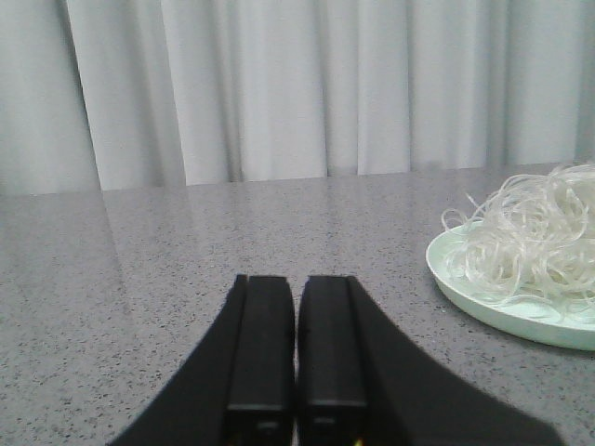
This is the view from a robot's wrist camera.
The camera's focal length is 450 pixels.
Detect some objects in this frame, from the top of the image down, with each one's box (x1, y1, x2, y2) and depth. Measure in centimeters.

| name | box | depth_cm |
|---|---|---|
| white noodle bundle | [442, 164, 595, 323] | 31.6 |
| light green plate | [426, 229, 595, 350] | 26.3 |

